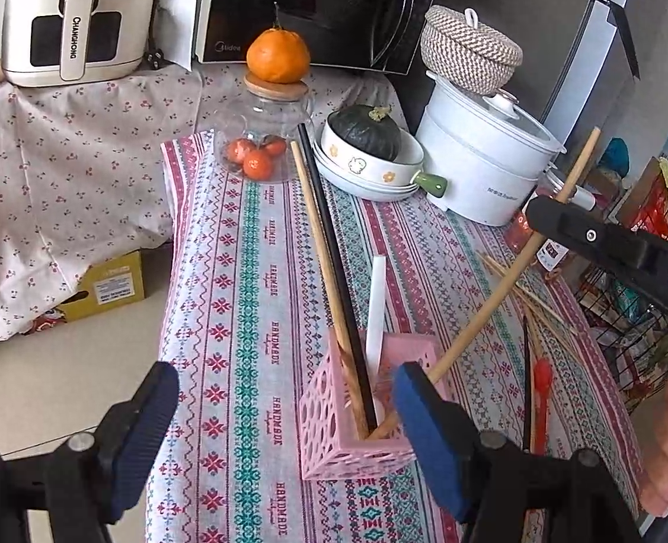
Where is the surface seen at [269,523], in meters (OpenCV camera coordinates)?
(-0.038, 0.175, 0.206)

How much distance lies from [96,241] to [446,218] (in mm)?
563

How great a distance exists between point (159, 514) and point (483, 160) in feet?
1.792

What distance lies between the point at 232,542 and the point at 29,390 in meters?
0.511

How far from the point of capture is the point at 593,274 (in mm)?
649

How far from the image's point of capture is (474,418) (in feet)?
1.047

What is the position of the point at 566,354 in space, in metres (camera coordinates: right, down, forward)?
(0.330, 0.112, 0.426)

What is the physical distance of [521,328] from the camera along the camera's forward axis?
0.433 m

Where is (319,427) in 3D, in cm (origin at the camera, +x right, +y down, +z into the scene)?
(-0.7, 9.9, 21.7)

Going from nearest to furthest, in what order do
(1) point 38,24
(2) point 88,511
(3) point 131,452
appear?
(2) point 88,511, (3) point 131,452, (1) point 38,24

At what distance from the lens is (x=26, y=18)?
0.251 m

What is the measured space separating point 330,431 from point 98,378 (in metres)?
0.514

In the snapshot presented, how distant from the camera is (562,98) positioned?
59.3 cm

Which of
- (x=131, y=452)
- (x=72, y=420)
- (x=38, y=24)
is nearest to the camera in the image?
(x=131, y=452)

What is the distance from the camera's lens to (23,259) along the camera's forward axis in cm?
39.5

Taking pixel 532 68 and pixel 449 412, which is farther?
pixel 532 68

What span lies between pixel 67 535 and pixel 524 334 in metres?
0.488

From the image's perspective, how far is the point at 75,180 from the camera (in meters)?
0.447

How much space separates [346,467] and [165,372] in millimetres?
164

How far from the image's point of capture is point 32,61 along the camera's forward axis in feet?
0.975

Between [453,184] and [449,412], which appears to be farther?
[453,184]

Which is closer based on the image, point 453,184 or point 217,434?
point 217,434

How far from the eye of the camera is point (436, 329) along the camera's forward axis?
0.383 meters
